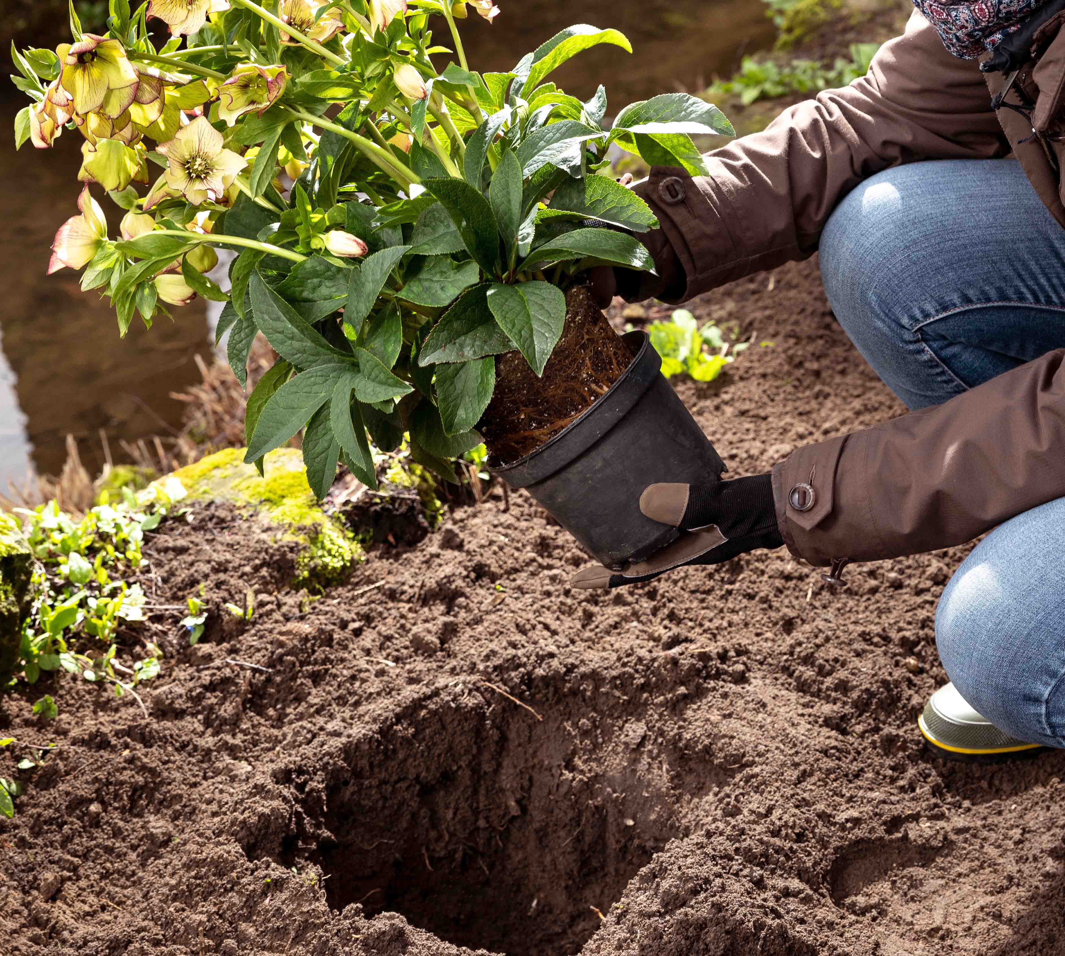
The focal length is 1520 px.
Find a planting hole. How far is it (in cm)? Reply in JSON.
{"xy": [495, 824], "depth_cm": 147.8}
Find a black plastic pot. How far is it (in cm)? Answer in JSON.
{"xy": [619, 462], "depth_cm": 126.5}
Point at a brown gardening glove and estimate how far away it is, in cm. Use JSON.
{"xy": [700, 527], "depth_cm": 129.0}
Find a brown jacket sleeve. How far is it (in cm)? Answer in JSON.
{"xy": [817, 163], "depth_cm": 142.9}
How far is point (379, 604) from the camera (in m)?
1.63
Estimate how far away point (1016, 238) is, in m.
1.39
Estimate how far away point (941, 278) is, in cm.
140.1
